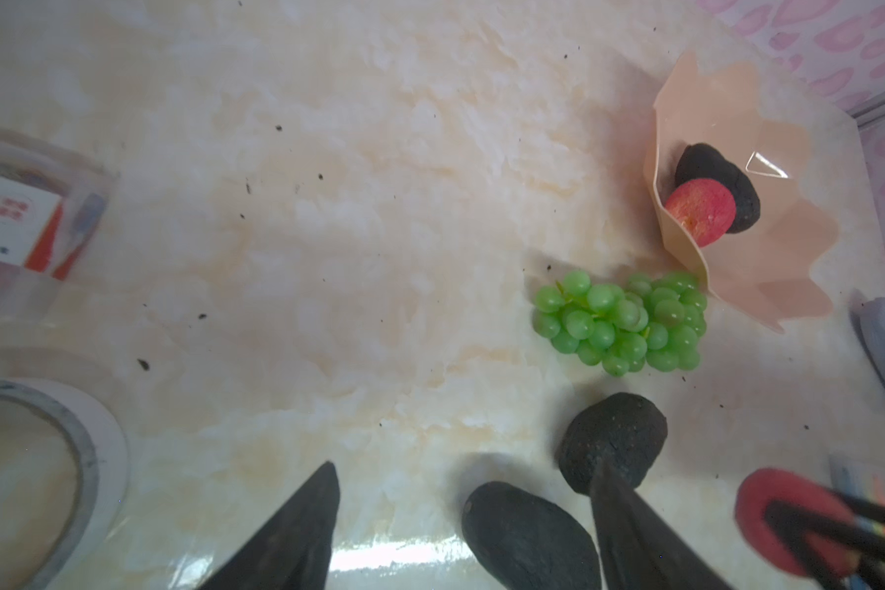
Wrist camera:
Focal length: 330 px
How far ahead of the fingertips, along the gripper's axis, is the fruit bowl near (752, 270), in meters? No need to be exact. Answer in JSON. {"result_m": 0.25}
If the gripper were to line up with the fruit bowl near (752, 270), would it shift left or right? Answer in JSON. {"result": "right"}
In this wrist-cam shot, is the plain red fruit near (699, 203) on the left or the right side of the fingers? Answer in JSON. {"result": "right"}
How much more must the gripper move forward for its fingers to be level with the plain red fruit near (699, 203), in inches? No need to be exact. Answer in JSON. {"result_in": 9}
